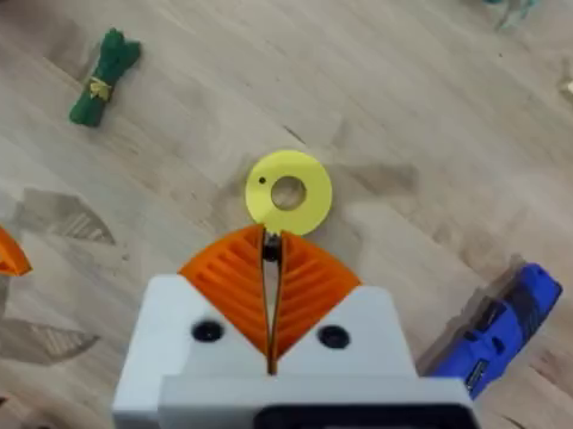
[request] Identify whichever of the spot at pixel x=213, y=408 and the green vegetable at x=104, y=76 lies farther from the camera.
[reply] green vegetable at x=104, y=76
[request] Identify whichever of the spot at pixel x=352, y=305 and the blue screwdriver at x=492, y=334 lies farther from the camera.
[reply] blue screwdriver at x=492, y=334
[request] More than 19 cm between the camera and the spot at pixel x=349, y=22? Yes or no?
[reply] Yes
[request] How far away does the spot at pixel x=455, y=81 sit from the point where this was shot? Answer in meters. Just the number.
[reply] 0.466
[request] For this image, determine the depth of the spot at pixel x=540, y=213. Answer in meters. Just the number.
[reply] 0.485
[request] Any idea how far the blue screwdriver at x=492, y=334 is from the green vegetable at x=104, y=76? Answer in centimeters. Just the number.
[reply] 46.3
